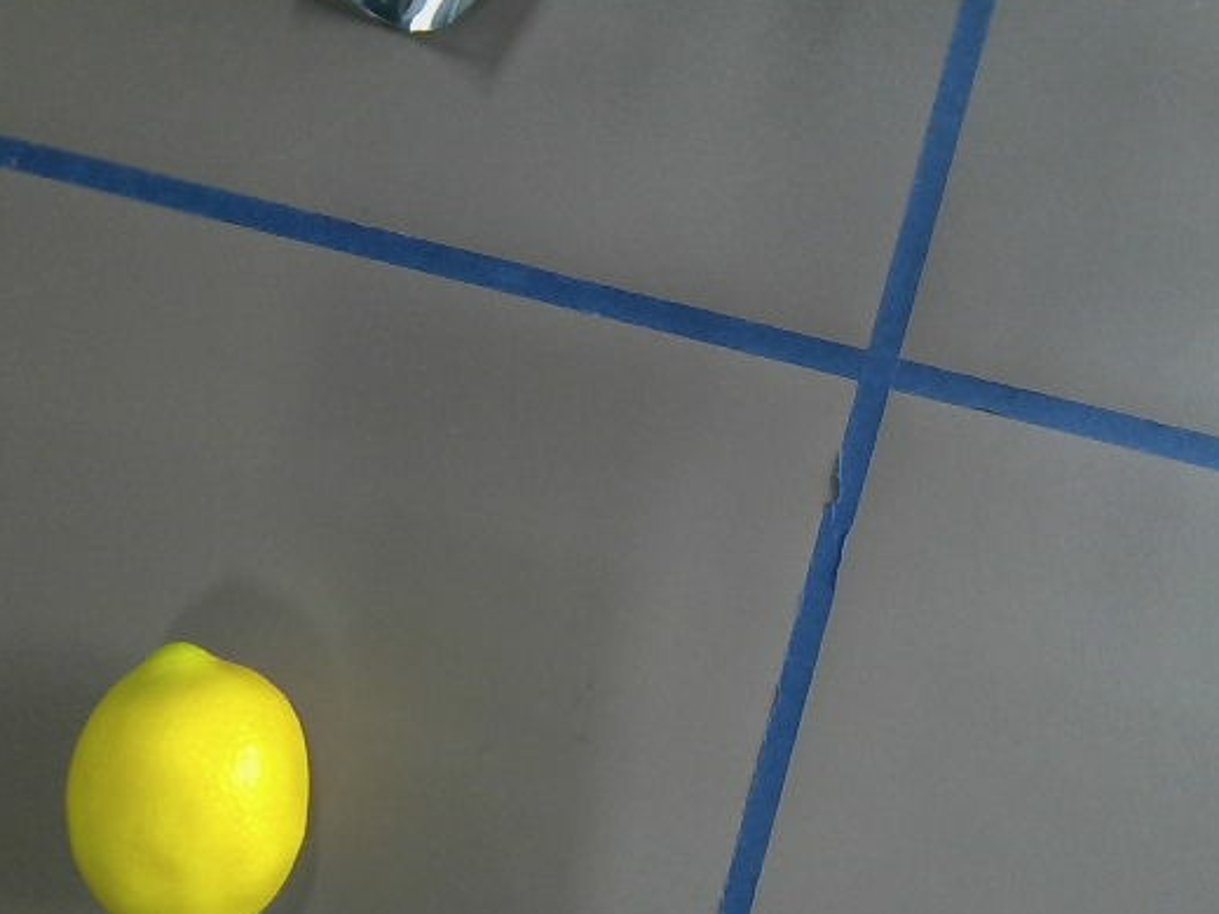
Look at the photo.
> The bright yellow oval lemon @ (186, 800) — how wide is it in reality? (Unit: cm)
7.4 cm
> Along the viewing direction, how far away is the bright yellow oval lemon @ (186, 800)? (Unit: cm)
29.8 cm
